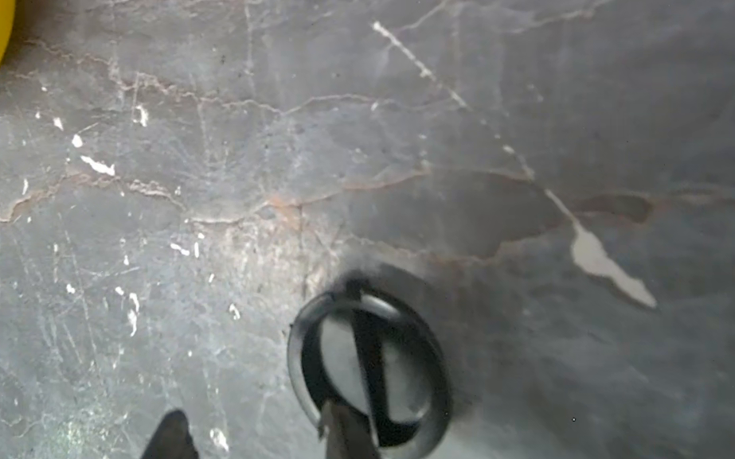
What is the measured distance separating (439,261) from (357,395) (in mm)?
36

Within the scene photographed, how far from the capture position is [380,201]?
0.385 feet

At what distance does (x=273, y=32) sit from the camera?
11.5cm

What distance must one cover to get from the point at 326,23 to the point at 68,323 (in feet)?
0.403

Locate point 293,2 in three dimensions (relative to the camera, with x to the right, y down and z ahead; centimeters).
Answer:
(-1.6, -4.7, 11.1)

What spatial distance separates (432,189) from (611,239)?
0.031 m

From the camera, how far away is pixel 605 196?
0.104 metres

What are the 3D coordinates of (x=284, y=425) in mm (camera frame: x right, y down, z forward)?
(-22, 45, 141)

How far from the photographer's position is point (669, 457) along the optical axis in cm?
11.3

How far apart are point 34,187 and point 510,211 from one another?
139 millimetres

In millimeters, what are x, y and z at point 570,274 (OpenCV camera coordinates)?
(35, 6, 109)

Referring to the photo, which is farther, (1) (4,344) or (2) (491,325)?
(1) (4,344)

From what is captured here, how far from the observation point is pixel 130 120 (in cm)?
13.5

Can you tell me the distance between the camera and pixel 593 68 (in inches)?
3.87

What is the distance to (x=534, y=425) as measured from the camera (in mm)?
119

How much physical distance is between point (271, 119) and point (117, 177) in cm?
5.3

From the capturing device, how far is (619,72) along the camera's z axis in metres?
0.097

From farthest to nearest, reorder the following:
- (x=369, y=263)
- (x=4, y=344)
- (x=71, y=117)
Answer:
(x=4, y=344) → (x=71, y=117) → (x=369, y=263)

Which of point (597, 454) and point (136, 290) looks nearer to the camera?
point (597, 454)

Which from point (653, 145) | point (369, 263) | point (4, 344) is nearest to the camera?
point (653, 145)

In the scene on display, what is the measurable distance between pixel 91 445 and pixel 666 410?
0.156m

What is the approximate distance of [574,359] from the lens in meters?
0.113

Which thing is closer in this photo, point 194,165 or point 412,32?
point 412,32
